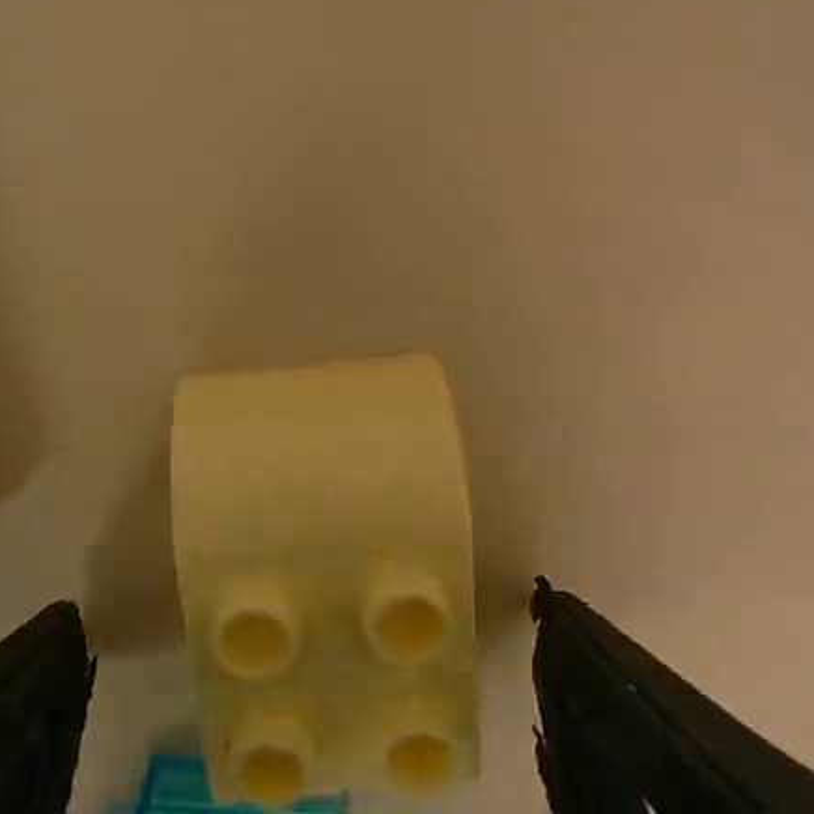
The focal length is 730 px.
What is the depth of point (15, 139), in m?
0.09
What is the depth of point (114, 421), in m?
0.10
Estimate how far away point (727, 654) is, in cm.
10.6
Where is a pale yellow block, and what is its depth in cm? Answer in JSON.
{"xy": [323, 519], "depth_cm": 7.7}
